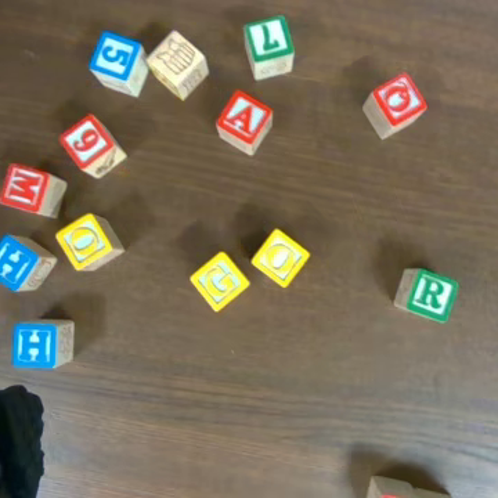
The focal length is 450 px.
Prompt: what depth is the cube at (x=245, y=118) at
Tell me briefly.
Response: It's roughly 12.4 inches from the lens.

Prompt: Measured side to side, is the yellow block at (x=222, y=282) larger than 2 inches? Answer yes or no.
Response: no

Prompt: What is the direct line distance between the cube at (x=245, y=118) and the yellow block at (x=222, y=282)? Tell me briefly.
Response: Around 4.6 inches.

